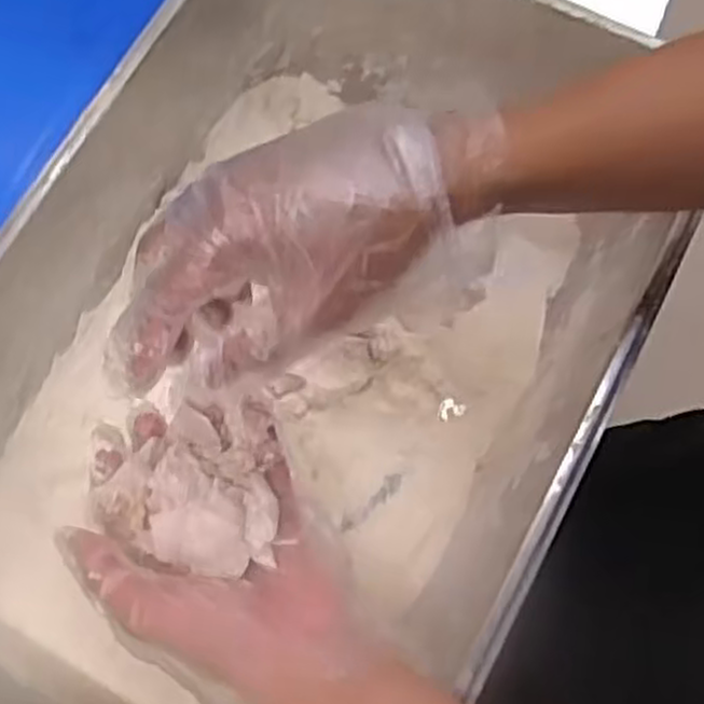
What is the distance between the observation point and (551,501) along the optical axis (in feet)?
1.38

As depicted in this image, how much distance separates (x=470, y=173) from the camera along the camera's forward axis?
34.9cm

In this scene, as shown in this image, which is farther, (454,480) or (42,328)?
(454,480)

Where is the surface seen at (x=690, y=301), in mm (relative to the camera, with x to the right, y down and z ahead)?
(224, -31, 634)

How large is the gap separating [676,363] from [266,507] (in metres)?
0.37

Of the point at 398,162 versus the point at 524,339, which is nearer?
the point at 398,162

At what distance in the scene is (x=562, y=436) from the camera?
0.46 metres

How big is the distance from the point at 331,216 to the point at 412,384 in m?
0.27

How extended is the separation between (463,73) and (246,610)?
0.41 metres

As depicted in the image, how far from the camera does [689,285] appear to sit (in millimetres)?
632

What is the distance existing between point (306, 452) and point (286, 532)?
163 millimetres

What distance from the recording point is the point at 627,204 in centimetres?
40.2

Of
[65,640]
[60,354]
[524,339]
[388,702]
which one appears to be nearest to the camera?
[388,702]

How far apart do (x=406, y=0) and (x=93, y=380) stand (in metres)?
0.32

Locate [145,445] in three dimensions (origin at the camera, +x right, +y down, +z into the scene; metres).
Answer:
(-0.104, 0.048, 0.406)

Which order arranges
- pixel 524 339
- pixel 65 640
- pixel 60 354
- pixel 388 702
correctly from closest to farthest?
pixel 388 702, pixel 65 640, pixel 60 354, pixel 524 339

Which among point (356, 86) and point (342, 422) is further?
point (356, 86)

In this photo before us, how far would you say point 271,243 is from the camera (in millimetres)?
333

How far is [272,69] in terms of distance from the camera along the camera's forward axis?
63.7 centimetres

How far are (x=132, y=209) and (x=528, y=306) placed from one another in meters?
0.28

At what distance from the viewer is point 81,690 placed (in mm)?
491

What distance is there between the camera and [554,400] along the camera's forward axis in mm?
497

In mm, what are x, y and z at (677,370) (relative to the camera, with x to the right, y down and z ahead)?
(219, 17, 638)
